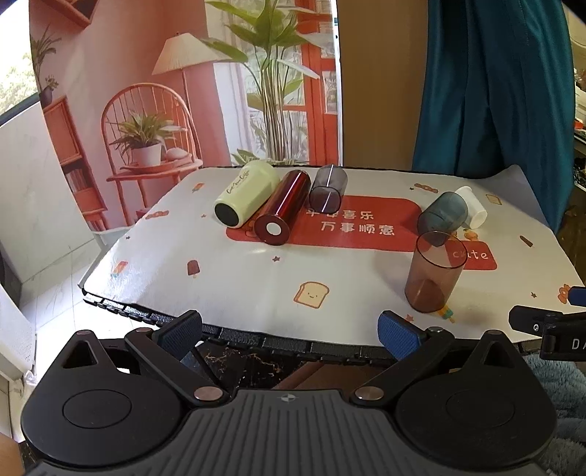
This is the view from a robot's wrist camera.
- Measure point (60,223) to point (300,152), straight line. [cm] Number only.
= 149.8
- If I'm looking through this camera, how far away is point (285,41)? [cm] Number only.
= 65.7
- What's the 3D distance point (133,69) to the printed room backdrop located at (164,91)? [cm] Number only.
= 16.0
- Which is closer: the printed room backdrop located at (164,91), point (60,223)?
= printed room backdrop located at (164,91)
